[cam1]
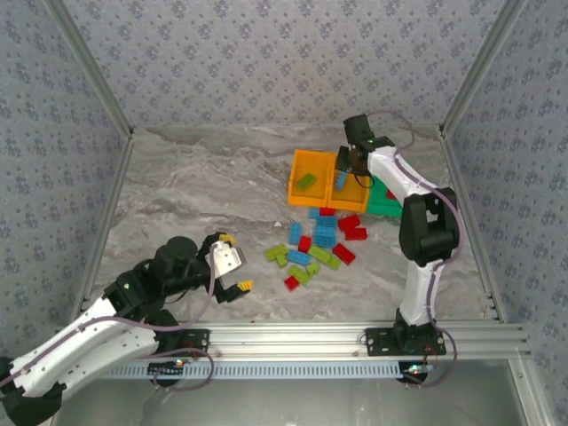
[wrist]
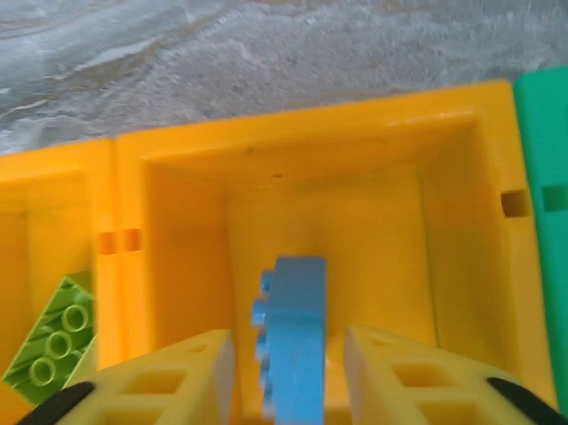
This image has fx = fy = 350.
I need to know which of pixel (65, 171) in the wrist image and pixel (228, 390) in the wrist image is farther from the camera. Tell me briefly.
Looks like pixel (65, 171) in the wrist image.
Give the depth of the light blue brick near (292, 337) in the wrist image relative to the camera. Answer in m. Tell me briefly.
0.107 meters, roughly.
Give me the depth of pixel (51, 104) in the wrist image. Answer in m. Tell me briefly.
Maybe 0.206 meters.
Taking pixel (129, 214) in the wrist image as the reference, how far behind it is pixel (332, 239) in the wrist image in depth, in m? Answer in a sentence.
Pixel (332, 239) in the wrist image is farther by 0.065 meters.
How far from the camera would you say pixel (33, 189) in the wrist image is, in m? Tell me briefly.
0.134 meters.
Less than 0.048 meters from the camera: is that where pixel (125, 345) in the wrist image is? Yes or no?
no
